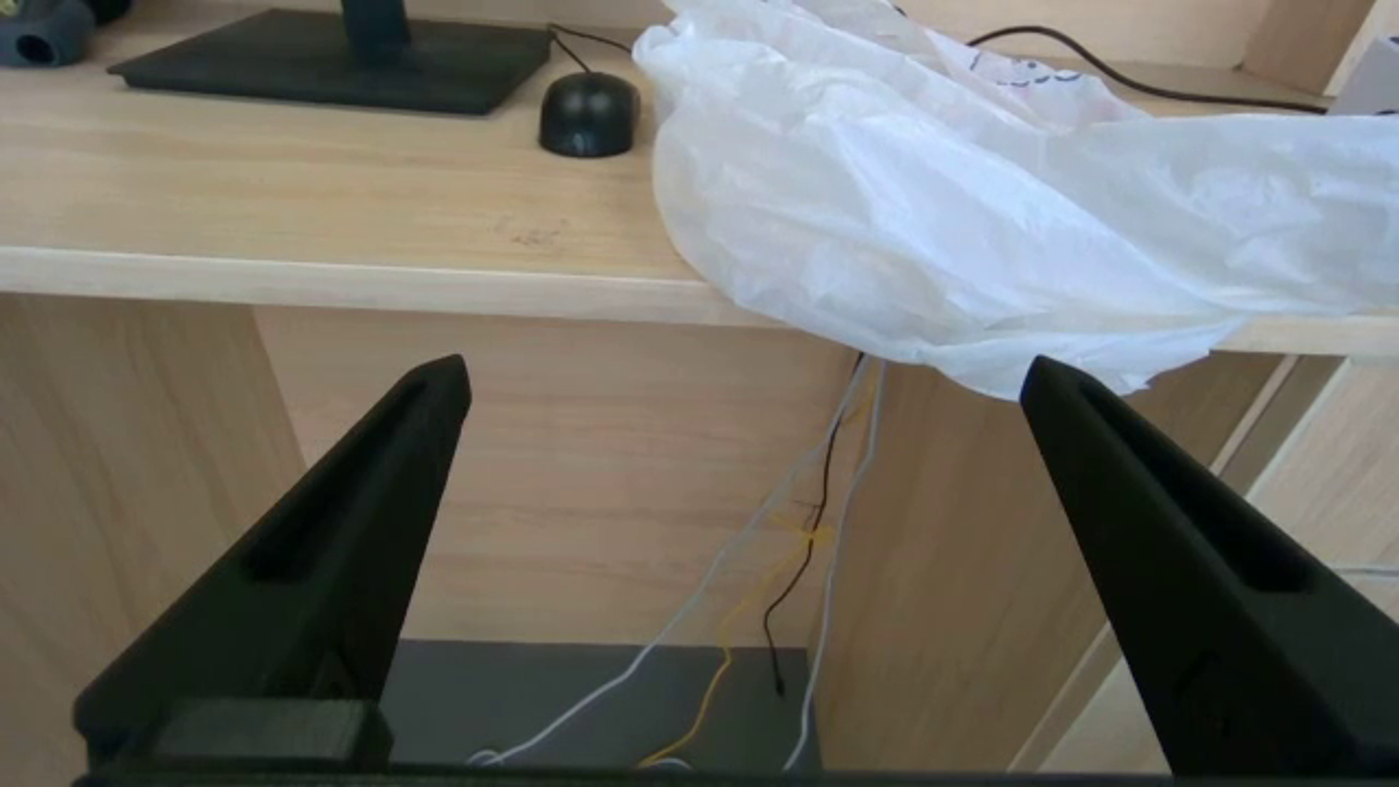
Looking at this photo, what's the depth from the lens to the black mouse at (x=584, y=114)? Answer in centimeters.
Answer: 36.0
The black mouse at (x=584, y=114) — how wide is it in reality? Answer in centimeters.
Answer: 5.1
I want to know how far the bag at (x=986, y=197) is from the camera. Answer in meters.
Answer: 0.208
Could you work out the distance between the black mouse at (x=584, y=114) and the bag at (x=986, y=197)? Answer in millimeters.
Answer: 226
